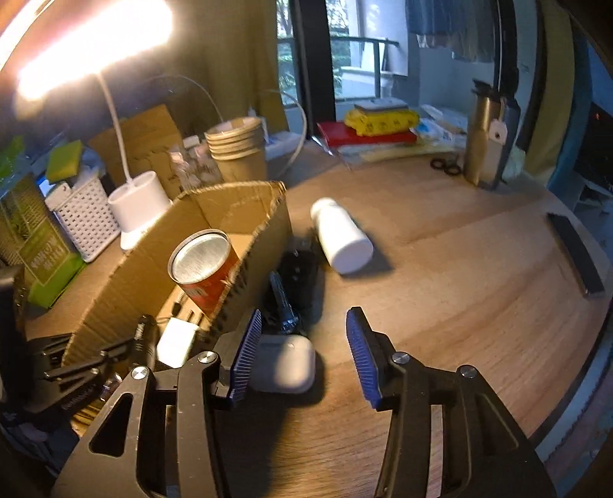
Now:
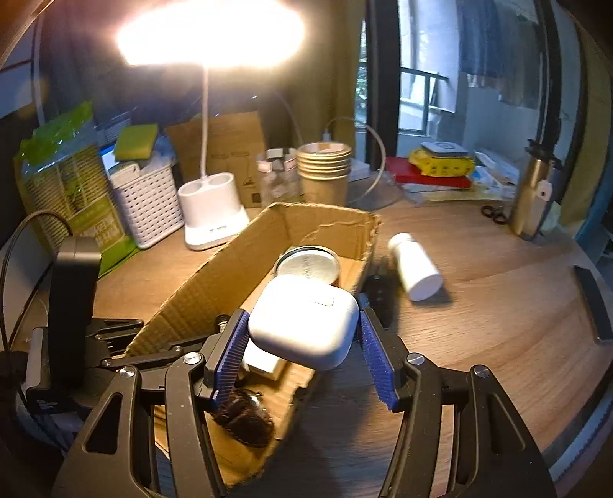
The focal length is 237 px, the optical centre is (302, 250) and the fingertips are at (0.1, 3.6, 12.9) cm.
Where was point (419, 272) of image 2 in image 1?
[341, 240]
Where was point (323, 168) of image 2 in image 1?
[233, 146]
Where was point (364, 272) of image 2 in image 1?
[270, 249]
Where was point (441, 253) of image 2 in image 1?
[382, 215]
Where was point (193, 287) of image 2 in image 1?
[109, 292]
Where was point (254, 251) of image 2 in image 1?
[167, 246]
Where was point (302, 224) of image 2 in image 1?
[215, 208]
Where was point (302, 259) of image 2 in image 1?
[197, 246]
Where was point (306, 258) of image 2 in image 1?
[201, 244]
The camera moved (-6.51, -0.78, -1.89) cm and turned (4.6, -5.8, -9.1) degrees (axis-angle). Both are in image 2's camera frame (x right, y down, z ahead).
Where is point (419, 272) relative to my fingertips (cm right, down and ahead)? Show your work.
In image 1: (341, 240)
Lens distortion: too large to triangulate
Estimated depth ≈ 21.4 cm
Right of the camera ≈ 11.6 cm
Down from the camera ≈ 2.2 cm
From the fingertips = (right, down, depth) − fingertips = (11.6, 2.2, 21.4) − (0.1, 3.6, 12.9) = (11.5, -1.4, 8.5) cm
If I closed now, would that point be between the fingertips? no
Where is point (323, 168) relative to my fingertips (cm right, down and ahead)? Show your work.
In image 1: (233, 146)
Lens distortion: too large to triangulate
Estimated depth ≈ 28.2 cm
Right of the camera ≈ 2.6 cm
Down from the camera ≈ -10.2 cm
From the fingertips = (right, down, depth) − fingertips = (2.6, -10.2, 28.2) − (0.1, 3.6, 12.9) = (2.5, -13.8, 15.3) cm
If I closed now, would that point be between the fingertips? no
